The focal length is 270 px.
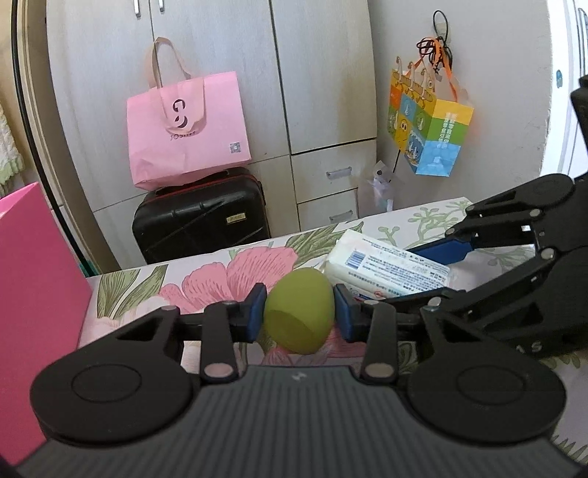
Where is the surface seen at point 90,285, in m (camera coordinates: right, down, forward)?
(-0.195, 0.055, 0.200)

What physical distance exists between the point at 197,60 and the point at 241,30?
0.156 m

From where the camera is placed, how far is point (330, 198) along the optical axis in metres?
1.029

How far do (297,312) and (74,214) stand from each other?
3.657 ft

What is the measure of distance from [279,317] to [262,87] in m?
0.776

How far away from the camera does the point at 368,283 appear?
5.98 inches

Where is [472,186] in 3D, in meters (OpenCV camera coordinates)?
(0.433, -0.099, 0.576)

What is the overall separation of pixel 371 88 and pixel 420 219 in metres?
0.789

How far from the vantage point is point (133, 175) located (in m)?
0.599

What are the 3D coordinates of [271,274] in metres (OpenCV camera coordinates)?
(-0.019, 0.035, 0.204)

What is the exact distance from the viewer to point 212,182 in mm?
684

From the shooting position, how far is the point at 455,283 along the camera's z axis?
0.569ft

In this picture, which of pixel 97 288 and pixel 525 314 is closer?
pixel 525 314

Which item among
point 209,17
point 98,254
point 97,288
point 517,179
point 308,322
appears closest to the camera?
point 308,322

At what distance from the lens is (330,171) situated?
97.4 cm

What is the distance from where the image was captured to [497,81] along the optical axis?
0.402 metres

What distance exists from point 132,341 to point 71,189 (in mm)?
1122

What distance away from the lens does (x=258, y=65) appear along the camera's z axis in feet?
2.310

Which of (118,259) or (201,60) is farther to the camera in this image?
(118,259)

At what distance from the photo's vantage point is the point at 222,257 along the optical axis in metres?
0.224

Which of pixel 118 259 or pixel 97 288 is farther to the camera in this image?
pixel 118 259

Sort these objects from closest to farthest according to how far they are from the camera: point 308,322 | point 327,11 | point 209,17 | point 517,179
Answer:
point 308,322 → point 517,179 → point 209,17 → point 327,11

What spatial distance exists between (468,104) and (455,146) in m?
0.108
